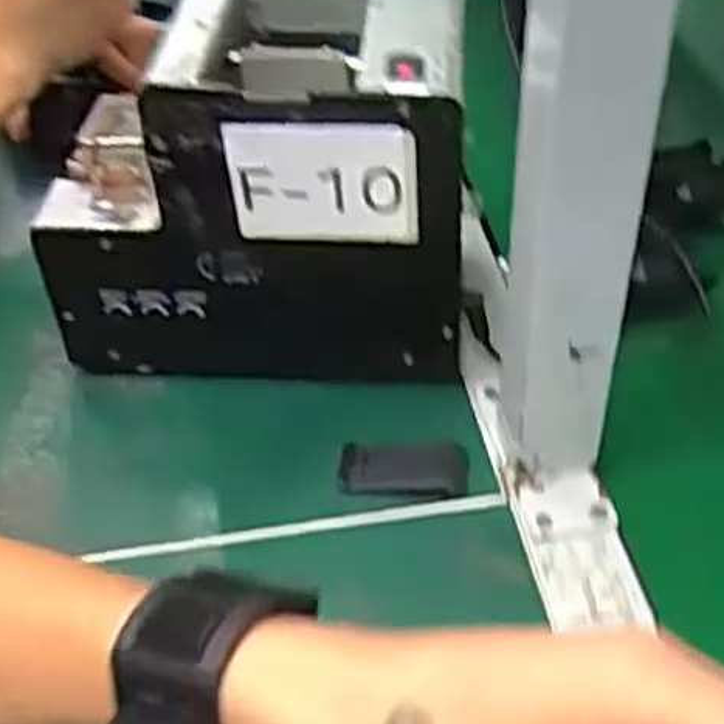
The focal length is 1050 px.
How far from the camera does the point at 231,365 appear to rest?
519 mm

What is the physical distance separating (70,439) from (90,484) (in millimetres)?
27

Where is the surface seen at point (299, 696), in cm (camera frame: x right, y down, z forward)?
(-1.5, 8.4, 26.4)

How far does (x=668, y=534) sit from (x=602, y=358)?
0.553 feet

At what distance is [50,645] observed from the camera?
0.311 m

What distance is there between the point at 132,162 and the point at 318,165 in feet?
0.304

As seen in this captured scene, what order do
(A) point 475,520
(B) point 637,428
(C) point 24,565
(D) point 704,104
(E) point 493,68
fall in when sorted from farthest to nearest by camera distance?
(E) point 493,68, (D) point 704,104, (B) point 637,428, (A) point 475,520, (C) point 24,565

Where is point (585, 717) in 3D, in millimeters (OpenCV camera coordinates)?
(51, 82, 231)

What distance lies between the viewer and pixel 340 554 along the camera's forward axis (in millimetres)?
451

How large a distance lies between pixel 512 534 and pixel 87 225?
22.5 cm

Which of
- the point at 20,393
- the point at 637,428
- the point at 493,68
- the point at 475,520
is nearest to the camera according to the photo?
the point at 475,520

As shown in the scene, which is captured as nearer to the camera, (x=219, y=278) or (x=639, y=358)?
(x=219, y=278)

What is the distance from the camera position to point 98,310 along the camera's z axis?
1.638 ft

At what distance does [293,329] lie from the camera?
0.502 m

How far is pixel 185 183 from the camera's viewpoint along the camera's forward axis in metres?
0.456

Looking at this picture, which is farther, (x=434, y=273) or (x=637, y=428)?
(x=637, y=428)

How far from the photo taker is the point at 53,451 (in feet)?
1.608

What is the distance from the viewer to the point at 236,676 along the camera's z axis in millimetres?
278

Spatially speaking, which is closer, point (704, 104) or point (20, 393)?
point (20, 393)

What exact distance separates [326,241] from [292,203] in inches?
0.88

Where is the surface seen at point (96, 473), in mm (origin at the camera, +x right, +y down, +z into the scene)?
(-113, 50, 484)

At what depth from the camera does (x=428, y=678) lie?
0.829ft

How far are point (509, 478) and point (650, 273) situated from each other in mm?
163
